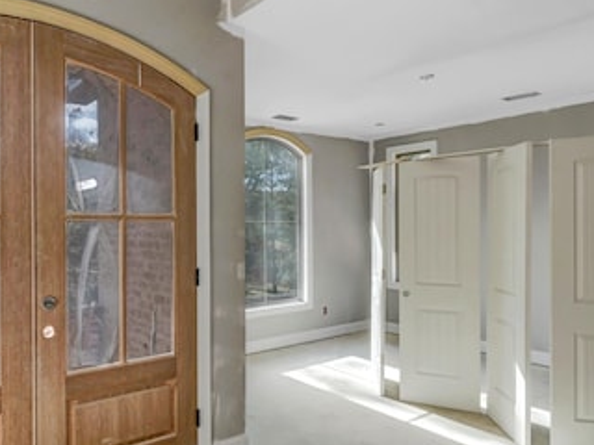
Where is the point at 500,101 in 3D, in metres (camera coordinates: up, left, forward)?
(1.09, -1.80, 4.81)

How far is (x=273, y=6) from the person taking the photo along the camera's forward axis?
8.45ft

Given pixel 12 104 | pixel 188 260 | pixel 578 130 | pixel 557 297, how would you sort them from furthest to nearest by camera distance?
pixel 578 130 → pixel 557 297 → pixel 188 260 → pixel 12 104

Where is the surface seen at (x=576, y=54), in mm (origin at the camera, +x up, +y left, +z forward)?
(1087, -1788, 3549)

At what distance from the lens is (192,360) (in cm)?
254

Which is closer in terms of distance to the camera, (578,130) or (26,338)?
(26,338)

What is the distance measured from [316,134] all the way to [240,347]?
371 cm

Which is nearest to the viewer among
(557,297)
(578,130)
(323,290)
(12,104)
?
(12,104)

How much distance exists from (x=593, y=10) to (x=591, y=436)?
236cm

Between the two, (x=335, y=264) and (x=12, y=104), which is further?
(x=335, y=264)

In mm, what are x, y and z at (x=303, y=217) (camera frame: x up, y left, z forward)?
(36, -26, 5854)

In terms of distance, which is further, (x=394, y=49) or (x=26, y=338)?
(x=394, y=49)

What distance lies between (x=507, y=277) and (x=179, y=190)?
2313 millimetres

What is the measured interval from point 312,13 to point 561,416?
271 cm

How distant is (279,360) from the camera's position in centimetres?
496

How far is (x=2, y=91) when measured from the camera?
1909 millimetres

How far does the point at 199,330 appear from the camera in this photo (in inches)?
101

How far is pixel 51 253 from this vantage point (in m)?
2.02

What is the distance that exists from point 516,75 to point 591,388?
2.28 metres

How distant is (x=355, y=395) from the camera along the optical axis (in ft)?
13.0

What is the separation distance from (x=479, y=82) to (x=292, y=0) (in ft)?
7.12

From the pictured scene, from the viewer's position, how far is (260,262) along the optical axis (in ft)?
18.0

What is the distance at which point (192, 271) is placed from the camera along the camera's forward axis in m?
2.54
